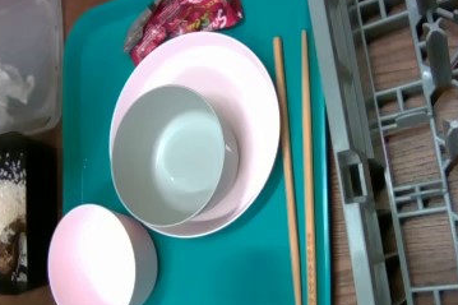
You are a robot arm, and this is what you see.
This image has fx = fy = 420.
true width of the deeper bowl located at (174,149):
115 millimeters
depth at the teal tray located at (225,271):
374 millimeters
